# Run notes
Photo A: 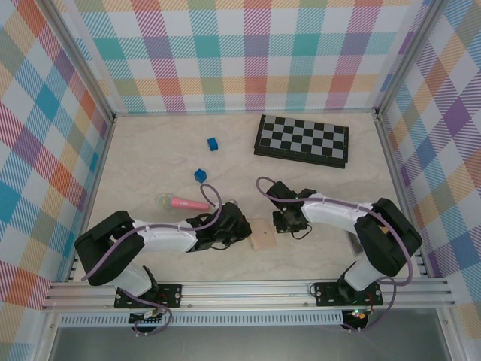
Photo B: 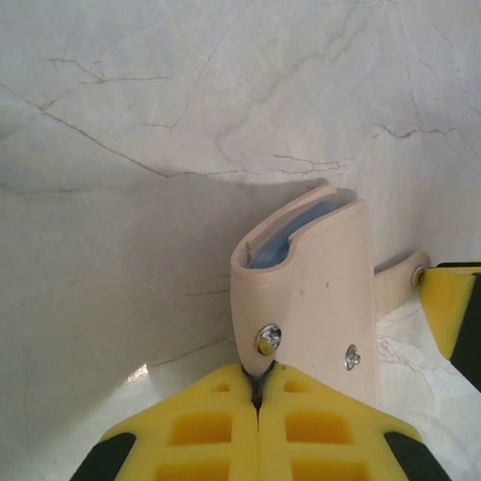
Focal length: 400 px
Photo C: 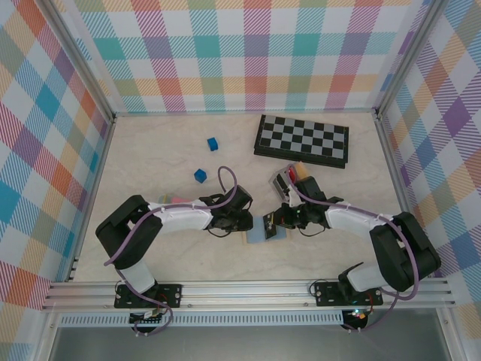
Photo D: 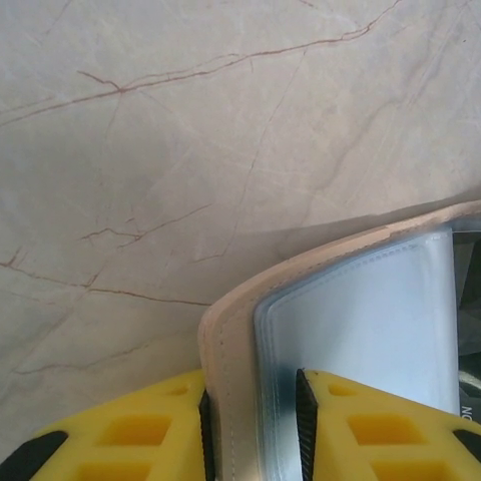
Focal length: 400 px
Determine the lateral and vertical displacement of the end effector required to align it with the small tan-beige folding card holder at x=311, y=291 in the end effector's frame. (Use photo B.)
Go 1.7 cm right and 0.5 cm up.
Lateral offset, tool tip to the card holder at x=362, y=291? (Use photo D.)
Close to 2.8 cm right.
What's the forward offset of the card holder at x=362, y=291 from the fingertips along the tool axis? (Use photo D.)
2.0 cm or so.
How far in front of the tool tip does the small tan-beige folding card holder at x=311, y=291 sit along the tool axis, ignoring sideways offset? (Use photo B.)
Roughly 3.4 cm.
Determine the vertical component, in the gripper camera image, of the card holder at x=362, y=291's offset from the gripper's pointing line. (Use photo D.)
That's 1.5 cm up, gripper frame.
